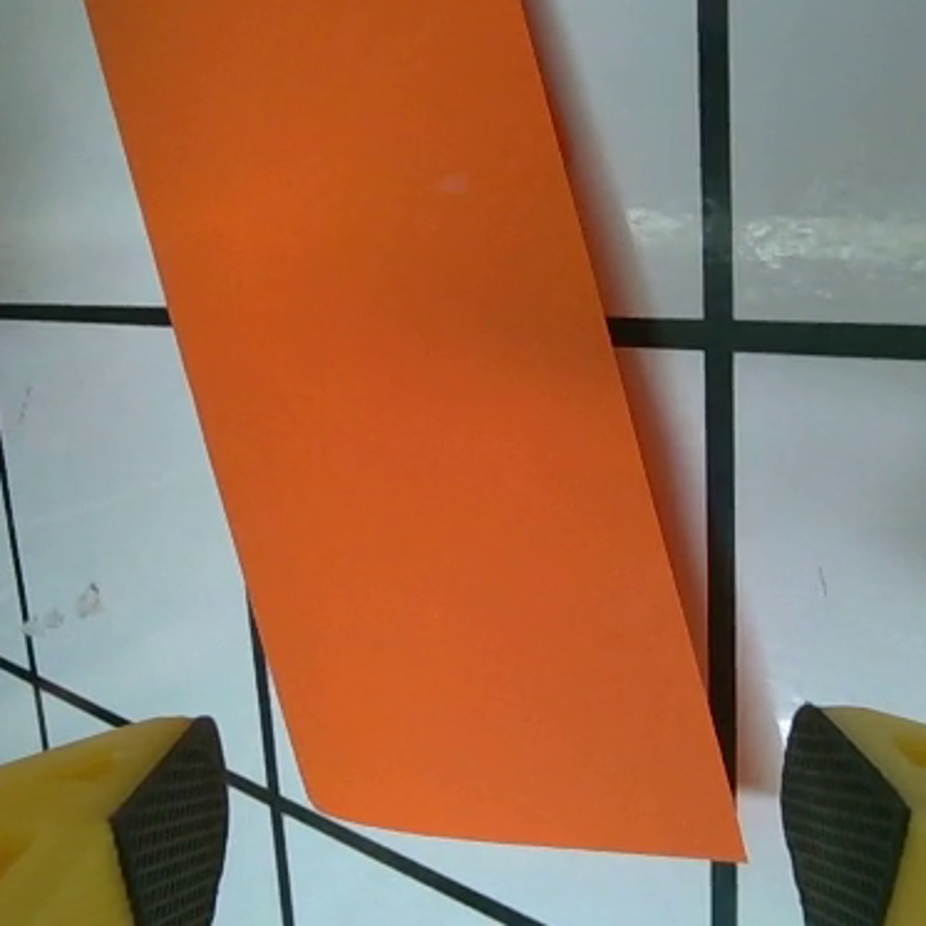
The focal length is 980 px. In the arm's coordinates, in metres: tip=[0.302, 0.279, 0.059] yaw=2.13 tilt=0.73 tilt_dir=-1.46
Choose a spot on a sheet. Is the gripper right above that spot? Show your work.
Sheet: pixel (398, 343)
Going straight down, the gripper lands at: (728, 612)
Gap right in the picture ≈ -0.056 m
Gap up in the picture ≈ 0.033 m
Picture right, in the arm's axes = (cos(yaw), sin(yaw)) = (cos(2.13), sin(2.13)) = (-0.531, 0.848)
Picture up, in the arm's axes = (-sin(yaw), cos(yaw)) = (-0.848, -0.531)
Move = gap right × picture right + gap up × picture up = -0.056 × (-0.531, 0.848) + 0.033 × (-0.848, -0.531) = (0.002, -0.065) m
New position = tip + move = (0.302, 0.279) + (0.002, -0.065) = (0.304, 0.214) m
Length of the move = √(0.002² + (-0.065)²) = 0.065 m
Lined up (within 0.02 m)? 0.065 ≥ 0.02, so no
